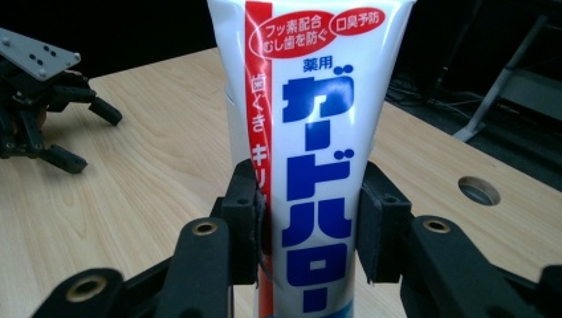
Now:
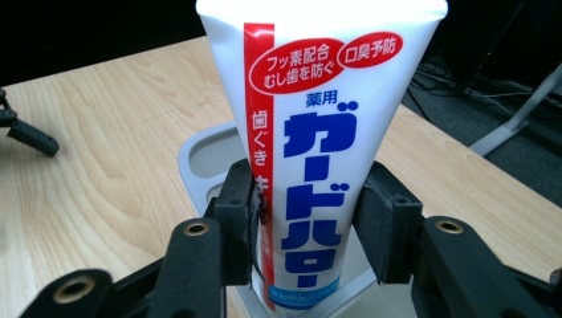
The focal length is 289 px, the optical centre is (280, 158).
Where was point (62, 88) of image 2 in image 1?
[108, 85]
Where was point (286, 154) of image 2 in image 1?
moved
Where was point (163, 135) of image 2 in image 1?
[190, 111]
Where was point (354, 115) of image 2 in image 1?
moved
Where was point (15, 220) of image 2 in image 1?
[98, 161]
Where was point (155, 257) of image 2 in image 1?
[198, 177]
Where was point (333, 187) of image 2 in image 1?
moved
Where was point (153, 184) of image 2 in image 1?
[188, 139]
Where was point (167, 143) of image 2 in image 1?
[194, 116]
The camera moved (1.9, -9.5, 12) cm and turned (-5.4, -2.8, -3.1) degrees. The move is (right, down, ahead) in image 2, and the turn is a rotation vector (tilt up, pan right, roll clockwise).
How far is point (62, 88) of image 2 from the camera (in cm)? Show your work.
Same point in image 1: (108, 85)
Lens distortion: small
Without the rotation = (108, 85) rotated by (5.4, 2.8, 3.1) degrees = (127, 49)
Parallax in x = 127 - 62 = 65 px
Pixels from centre = 127 - 280 = -153 px
Depth = (focal length * move right - pixels from centre * move ahead) / parallax = (289 * 1.9 - (-153) * 12) / 65 = (549.1 - (-1836)) / 65 = 2385.1 / 65 = 36.7 cm
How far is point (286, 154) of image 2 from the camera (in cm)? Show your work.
Same point in image 1: it moved, so can't triangulate
Depth ≈ 7.2 cm
